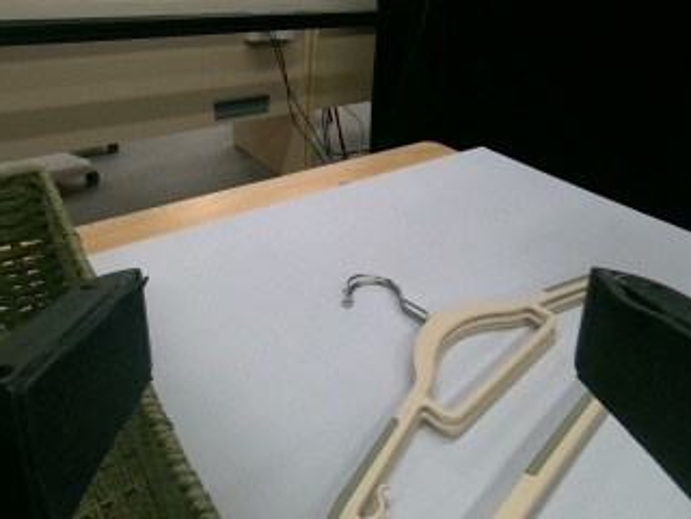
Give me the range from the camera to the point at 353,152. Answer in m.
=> roughly 2.119 meters
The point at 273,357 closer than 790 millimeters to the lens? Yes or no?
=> yes
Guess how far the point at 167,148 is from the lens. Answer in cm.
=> roughly 216.5 centimeters
